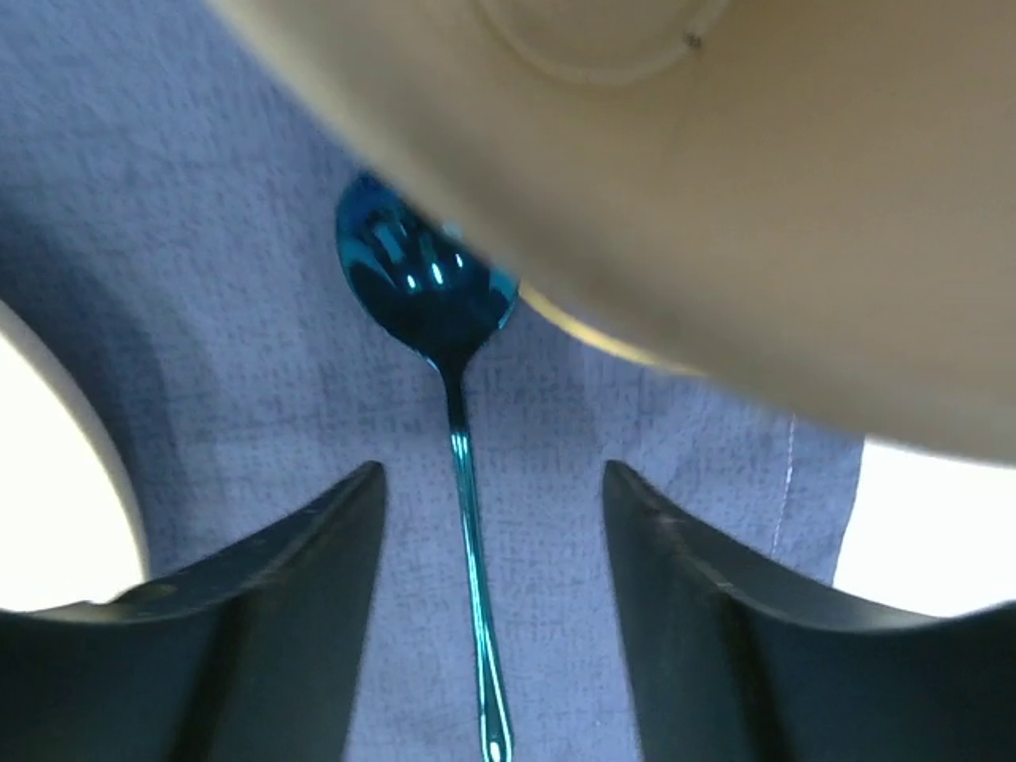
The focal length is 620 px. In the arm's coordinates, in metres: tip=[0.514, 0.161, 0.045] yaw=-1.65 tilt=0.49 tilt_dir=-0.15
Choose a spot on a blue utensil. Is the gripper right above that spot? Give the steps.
Blue utensil: at (432, 294)
Where the gripper would land: (491, 444)
Error right in the image ~ -0.013 m
Error up in the image ~ 0.040 m
Image right, in the arm's axes = (cos(yaw), sin(yaw)) = (cos(-1.65), sin(-1.65)) = (-0.079, -0.997)
Image up, in the arm's axes = (-sin(yaw), cos(yaw)) = (0.997, -0.079)
Move = error right * image right + error up * image up = -0.013 * (-0.079, -0.997) + 0.040 * (0.997, -0.079) = (0.041, 0.010) m
Target = tip + move = (0.514, 0.161) + (0.041, 0.010) = (0.555, 0.171) m
Distance to move = sqrt(0.041**2 + 0.010**2) = 0.042 m
Lined up (within 0.02 m)? 0.042 >= 0.02, so no
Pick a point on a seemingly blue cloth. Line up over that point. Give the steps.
Seemingly blue cloth: at (170, 189)
Where the gripper would land: (491, 444)
Error right in the image ~ -0.068 m
Error up in the image ~ 0.064 m
Image right, in the arm's axes = (cos(yaw), sin(yaw)) = (cos(-1.65), sin(-1.65)) = (-0.079, -0.997)
Image up, in the arm's axes = (-sin(yaw), cos(yaw)) = (0.997, -0.079)
Move = error right * image right + error up * image up = -0.068 * (-0.079, -0.997) + 0.064 * (0.997, -0.079) = (0.069, 0.063) m
Target = tip + move = (0.514, 0.161) + (0.069, 0.063) = (0.583, 0.224) m
Distance to move = sqrt(0.069**2 + 0.063**2) = 0.093 m
Already lined up (within 0.02 m)? 0.093 >= 0.02, so no
